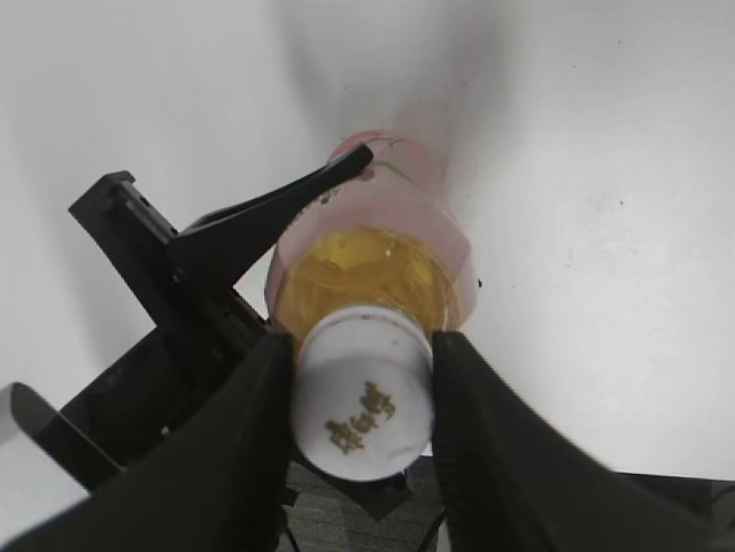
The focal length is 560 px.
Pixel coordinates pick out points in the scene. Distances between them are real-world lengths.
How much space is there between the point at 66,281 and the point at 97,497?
46.5 centimetres

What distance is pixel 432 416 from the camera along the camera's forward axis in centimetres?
11.2

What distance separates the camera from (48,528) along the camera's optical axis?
0.060 metres

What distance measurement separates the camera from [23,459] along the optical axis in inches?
5.24

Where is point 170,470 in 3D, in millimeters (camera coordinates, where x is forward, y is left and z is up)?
(71, 25, -27)

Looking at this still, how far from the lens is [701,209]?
0.922 ft

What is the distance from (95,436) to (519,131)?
0.773 ft

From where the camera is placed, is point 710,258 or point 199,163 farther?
point 199,163

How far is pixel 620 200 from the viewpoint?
293 millimetres

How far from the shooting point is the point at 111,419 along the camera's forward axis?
184 millimetres

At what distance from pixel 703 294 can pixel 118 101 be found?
372 mm

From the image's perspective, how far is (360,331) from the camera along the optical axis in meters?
0.114

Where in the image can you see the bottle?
[368, 259]

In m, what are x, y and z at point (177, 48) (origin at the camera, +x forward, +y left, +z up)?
(0.346, 0.117, 0.126)

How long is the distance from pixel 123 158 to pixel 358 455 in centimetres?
34.9

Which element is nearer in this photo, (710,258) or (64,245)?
(710,258)

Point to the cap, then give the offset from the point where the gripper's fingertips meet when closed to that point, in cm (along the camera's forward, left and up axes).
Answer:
[362, 397], offset (-1.0, 0.0, -0.2)

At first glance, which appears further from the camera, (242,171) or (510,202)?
(242,171)

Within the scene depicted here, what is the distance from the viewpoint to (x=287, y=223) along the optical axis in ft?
0.633
